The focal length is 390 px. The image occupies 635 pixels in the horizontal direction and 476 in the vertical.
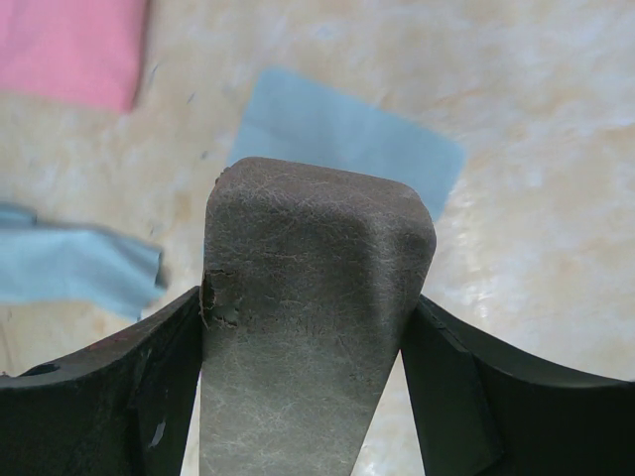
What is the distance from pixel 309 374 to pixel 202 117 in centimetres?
18.6

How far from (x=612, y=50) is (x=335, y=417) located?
24.5 cm

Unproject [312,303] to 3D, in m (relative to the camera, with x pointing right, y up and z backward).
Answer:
(-0.002, -0.018, -0.109)

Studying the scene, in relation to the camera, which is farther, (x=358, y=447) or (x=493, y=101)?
(x=493, y=101)

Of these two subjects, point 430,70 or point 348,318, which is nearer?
point 348,318

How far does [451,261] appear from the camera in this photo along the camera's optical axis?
9.75 inches

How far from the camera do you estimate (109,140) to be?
0.254 meters

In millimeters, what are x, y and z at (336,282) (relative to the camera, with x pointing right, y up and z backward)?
(5, -11, -106)

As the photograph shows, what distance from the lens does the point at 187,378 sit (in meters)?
0.115

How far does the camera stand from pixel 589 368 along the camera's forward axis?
0.829ft

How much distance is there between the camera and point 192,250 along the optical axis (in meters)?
0.263

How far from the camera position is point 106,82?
9.04 inches

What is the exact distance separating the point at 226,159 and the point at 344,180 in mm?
160

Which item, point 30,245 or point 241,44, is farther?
point 30,245

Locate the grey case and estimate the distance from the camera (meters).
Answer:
(313,288), 0.107 meters

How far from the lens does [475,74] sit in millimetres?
224

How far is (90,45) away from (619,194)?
0.323m

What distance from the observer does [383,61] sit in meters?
0.228
